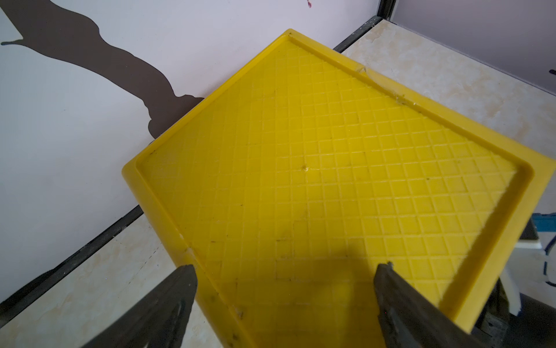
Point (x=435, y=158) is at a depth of 4.5 in.
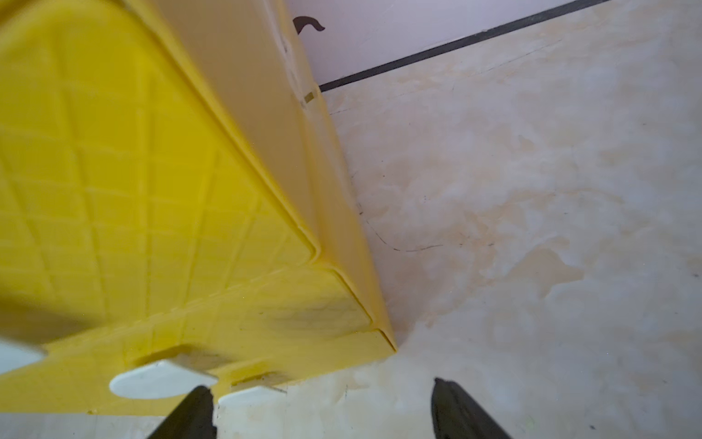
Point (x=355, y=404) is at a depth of 8.1 in.
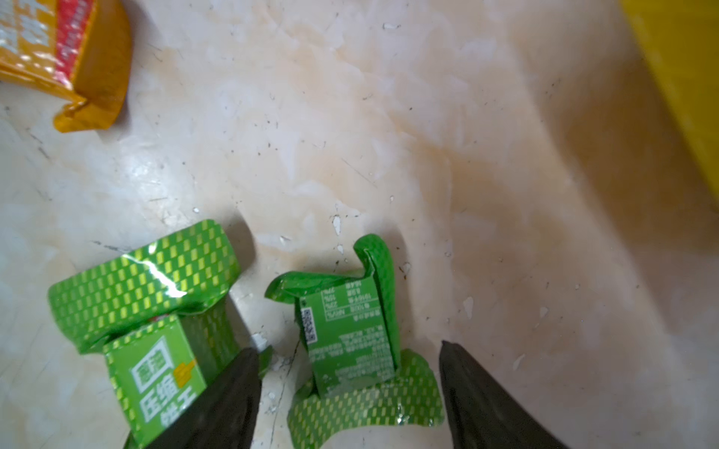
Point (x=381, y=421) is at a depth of 4.3 in.
